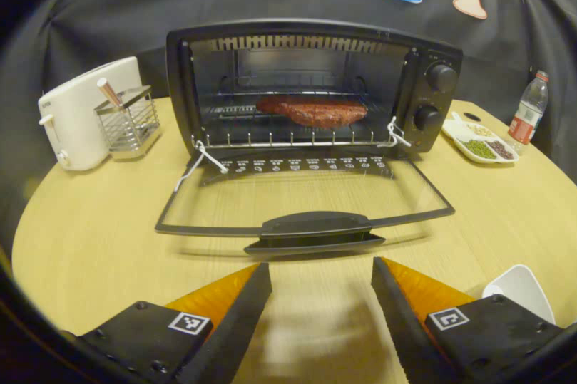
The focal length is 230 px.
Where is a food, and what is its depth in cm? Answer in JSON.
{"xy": [496, 144], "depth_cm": 38.7}
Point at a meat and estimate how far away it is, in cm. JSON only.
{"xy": [322, 112], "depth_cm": 26.6}
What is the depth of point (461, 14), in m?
0.499
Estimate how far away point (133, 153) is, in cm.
29.8
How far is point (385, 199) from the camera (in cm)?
26.6
